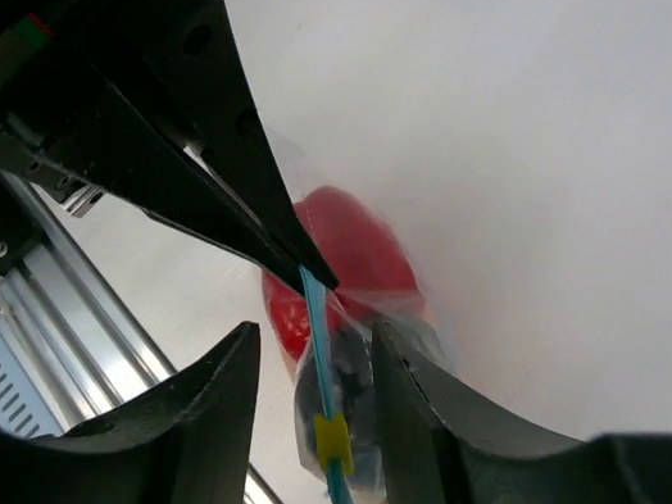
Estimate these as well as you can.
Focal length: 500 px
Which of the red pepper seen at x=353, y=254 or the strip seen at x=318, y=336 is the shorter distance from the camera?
The strip.
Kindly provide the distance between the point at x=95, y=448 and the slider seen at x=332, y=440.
4 in.
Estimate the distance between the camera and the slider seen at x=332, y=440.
6 in.
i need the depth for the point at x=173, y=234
16 in.
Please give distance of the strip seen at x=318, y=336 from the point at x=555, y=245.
9 in.
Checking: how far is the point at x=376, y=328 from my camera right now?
5 in.
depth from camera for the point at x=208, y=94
5 in.
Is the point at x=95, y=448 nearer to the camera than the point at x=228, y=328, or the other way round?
The point at x=95, y=448.
